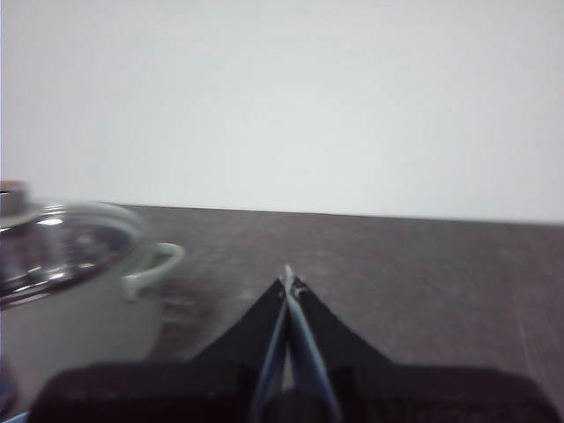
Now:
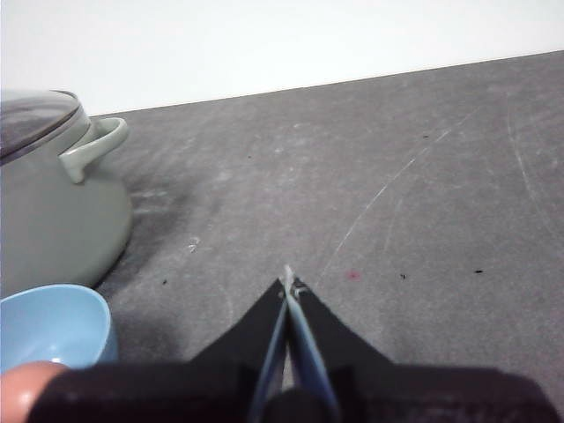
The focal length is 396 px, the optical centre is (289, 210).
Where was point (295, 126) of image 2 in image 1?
[319, 253]
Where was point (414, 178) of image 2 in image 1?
[425, 335]
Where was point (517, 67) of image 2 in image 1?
[528, 232]
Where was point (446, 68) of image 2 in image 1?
[462, 220]
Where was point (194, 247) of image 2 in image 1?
hidden
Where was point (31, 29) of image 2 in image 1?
[102, 126]
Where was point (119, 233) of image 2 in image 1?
[150, 346]
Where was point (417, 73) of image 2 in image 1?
[435, 220]
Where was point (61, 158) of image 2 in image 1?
[122, 279]
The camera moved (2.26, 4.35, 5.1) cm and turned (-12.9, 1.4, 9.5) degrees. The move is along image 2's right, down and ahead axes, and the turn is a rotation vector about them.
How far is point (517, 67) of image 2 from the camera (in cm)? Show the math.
In image 1: (528, 232)
Lens distortion: small
Corrected for the turn = (528, 232) rotated by (12.9, -1.4, -9.5) degrees = (513, 103)
Disparity in y = 103 - 67 = 36 px
Pixels from centre = 103 - 210 = -107 px
Depth = (focal length * move down - pixels from centre * move ahead) / disparity = (396 * 4.35 - (-107) * 5.1) / 36 = (1722.6 - (-545.7)) / 36 = 2268.3 / 36 = 63.0 cm
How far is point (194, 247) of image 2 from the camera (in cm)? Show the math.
In image 1: hidden, so can't triangulate
Depth by eye: about 37.5 cm
